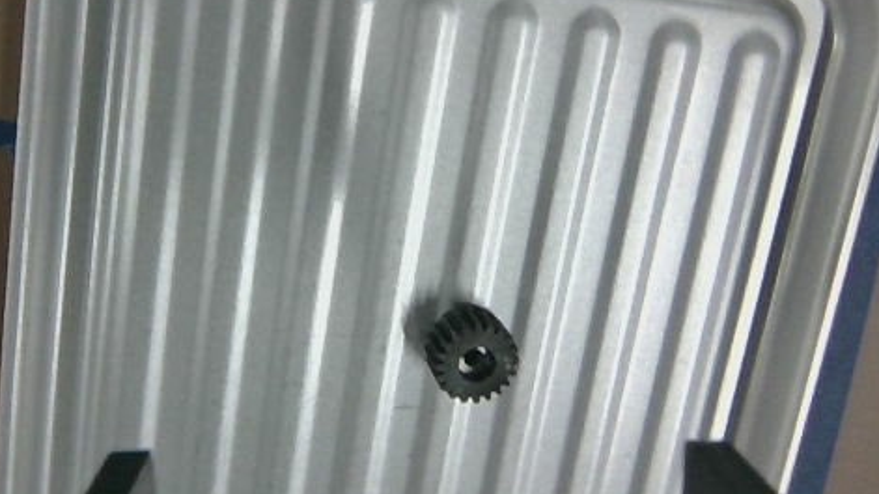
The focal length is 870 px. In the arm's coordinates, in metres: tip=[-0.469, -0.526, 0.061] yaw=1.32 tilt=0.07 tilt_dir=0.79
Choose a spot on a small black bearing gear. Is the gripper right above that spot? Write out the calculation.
Small black bearing gear: pixel (471, 353)
Spot straight below the gripper: (382, 345)
Offset right in the picture ≈ 0.022 m
Offset up in the picture ≈ -0.001 m
Picture right, in the arm's axes = (cos(yaw), sin(yaw)) = (cos(1.32), sin(1.32)) = (0.248, 0.969)
Picture up, in the arm's axes = (-sin(yaw), cos(yaw)) = (-0.969, 0.248)
Move = offset right * picture right + offset up * picture up = 0.022 * (0.248, 0.969) + (-0.001) * (-0.969, 0.248) = (0.006, 0.021) m
Goal = tip + move = (-0.469, -0.526) + (0.006, 0.021) = (-0.463, -0.505) m
Length of the move = sqrt(0.006^2 + 0.021^2) = 0.022 m
Lined up (within 0.02 m)? 0.022 >= 0.02, so no
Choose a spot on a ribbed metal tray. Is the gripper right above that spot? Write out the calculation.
Ribbed metal tray: pixel (348, 92)
Spot straight below the gripper: (382, 345)
Offset right in the picture ≈ -0.007 m
Offset up in the picture ≈ 0.064 m
Picture right, in the arm's axes = (cos(yaw), sin(yaw)) = (cos(1.32), sin(1.32)) = (0.248, 0.969)
Picture up, in the arm's axes = (-sin(yaw), cos(yaw)) = (-0.969, 0.248)
Move = offset right * picture right + offset up * picture up = -0.007 * (0.248, 0.969) + 0.064 * (-0.969, 0.248) = (-0.064, 0.009) m
Goal = tip + move = (-0.469, -0.526) + (-0.064, 0.009) = (-0.533, -0.517) m
Length of the move = sqrt((-0.064)^2 + 0.009^2) = 0.065 m
Lined up (within 0.02 m)? 0.065 >= 0.02, so no
